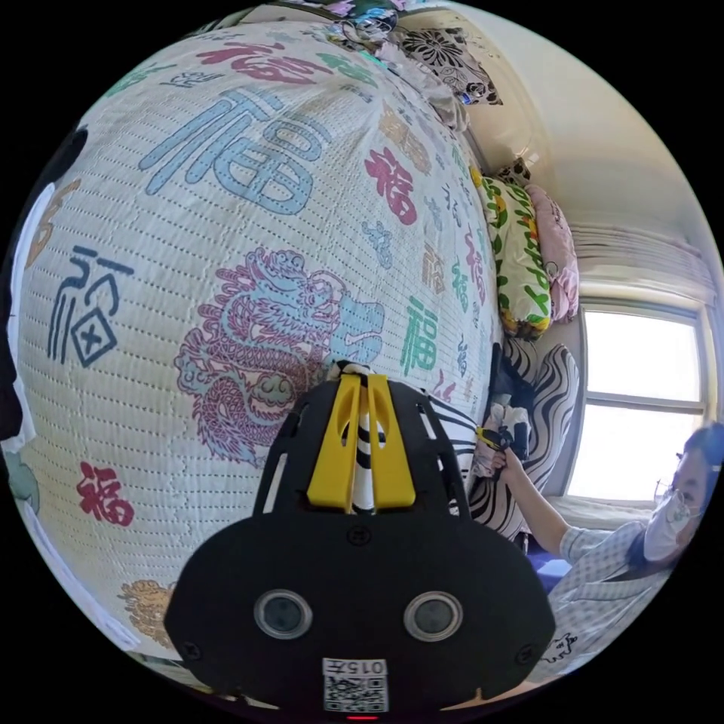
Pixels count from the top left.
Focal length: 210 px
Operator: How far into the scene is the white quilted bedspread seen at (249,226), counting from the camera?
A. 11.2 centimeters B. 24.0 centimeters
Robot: A.
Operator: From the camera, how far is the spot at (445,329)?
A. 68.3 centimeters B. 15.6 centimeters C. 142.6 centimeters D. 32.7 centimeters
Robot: D.
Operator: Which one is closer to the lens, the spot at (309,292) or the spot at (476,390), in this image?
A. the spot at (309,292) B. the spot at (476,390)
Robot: A.
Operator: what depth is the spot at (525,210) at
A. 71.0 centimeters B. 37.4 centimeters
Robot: A.
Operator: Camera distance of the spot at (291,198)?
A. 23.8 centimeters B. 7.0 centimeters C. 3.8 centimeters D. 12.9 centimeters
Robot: D.
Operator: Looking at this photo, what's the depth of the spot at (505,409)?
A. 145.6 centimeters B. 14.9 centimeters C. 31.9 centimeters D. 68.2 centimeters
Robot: D.
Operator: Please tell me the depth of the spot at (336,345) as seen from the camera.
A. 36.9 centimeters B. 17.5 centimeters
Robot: B.
